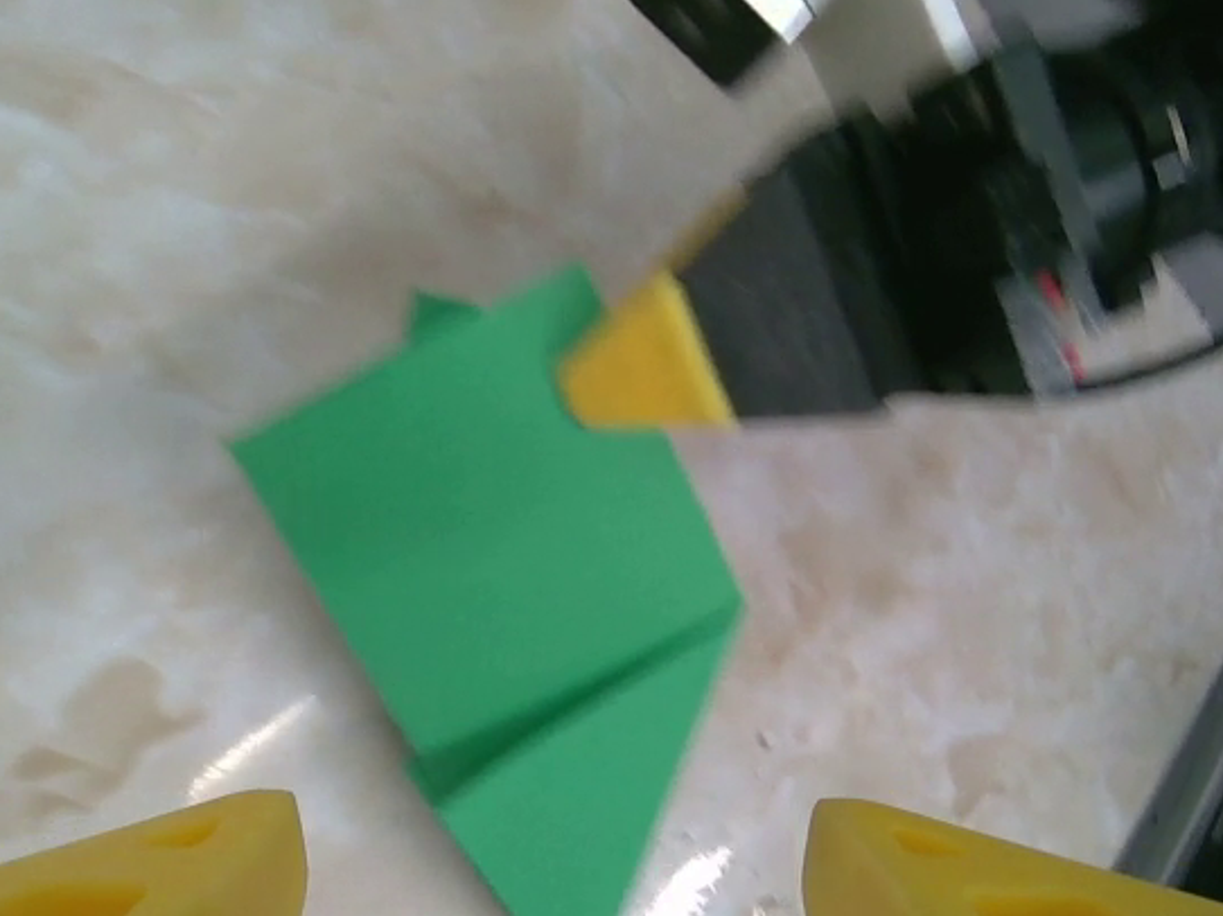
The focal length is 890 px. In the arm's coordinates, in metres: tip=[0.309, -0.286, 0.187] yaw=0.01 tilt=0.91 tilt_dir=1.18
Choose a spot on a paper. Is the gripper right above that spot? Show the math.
Paper: at (497, 562)
Going straight down, the gripper lands at: (265, 837)
Offset right in the image: about 0.034 m
Offset up in the image: about 0.063 m
Image right, in the arm's axes = (cos(yaw), sin(yaw)) = (cos(0.01), sin(0.01)) = (1.000, 0.010)
Image up, in the arm's axes = (-sin(yaw), cos(yaw)) = (-0.010, 1.000)
Move = offset right * image right + offset up * image up = 0.034 * (1.000, 0.010) + 0.063 * (-0.010, 1.000) = (0.033, 0.063) m
Goal = tip + move = (0.309, -0.286) + (0.033, 0.063) = (0.342, -0.223) m
Length of the move = sqrt(0.033^2 + 0.063^2) = 0.071 m
Lined up (within 0.02 m)? 0.071 >= 0.02, so no
